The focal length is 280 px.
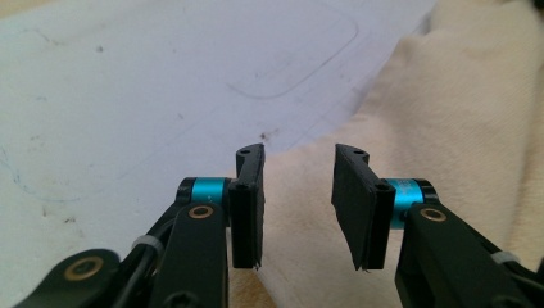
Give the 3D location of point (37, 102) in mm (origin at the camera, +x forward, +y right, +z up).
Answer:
(187, -159, 35)

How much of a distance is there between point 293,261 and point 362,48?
19.2 centimetres

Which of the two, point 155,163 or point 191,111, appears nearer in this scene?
point 155,163

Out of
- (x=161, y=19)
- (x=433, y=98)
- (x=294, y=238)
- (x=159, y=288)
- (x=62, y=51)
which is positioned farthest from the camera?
(x=161, y=19)

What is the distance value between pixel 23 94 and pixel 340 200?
8.81 inches

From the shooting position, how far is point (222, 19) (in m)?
0.253

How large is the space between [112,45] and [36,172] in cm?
12.0

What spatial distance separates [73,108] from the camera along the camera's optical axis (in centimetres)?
18.6

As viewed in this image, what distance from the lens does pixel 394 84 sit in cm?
18.7

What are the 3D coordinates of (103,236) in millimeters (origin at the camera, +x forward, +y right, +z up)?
(140, -85, -42)

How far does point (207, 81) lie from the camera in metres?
0.206

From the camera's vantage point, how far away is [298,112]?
0.193 m

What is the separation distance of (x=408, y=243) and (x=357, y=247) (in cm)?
1.7

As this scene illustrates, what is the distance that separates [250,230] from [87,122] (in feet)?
0.525

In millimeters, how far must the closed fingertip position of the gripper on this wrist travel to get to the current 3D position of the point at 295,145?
65

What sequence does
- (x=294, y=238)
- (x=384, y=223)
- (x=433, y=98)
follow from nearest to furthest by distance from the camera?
(x=384, y=223)
(x=294, y=238)
(x=433, y=98)

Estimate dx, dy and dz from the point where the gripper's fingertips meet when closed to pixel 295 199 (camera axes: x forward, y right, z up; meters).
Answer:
(0.035, 0.003, -0.017)

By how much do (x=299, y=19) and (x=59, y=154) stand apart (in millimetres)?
217

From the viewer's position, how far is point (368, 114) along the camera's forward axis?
0.607 feet

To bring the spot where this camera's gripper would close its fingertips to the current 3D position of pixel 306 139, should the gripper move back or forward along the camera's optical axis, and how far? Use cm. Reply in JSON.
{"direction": "forward", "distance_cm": 6.7}

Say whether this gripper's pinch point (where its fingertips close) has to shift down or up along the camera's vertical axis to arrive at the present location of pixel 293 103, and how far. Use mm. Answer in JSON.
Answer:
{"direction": "up", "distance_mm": 43}

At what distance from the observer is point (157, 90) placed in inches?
7.82

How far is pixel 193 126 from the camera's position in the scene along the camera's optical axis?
7.17 inches

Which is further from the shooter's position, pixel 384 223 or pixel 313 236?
pixel 313 236

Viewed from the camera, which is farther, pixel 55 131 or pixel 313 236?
pixel 55 131

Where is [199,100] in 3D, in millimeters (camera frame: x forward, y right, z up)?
(195, -51, 37)

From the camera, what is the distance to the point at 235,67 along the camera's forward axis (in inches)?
8.51
